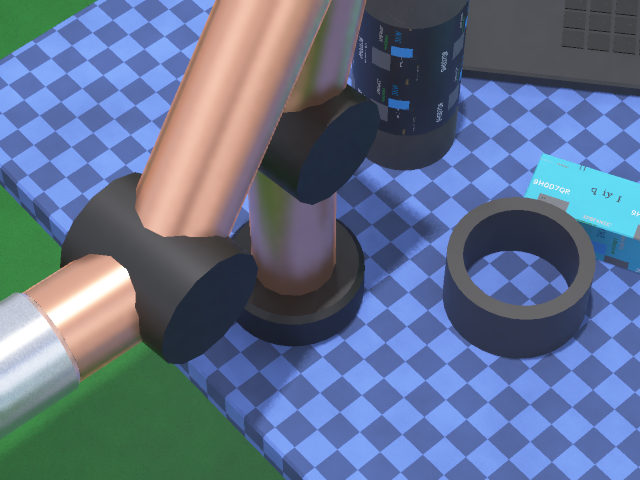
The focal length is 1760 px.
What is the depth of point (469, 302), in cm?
113.3
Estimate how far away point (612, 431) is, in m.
1.129
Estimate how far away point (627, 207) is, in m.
1.185
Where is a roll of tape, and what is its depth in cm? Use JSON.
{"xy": [525, 235], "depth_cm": 119.3}
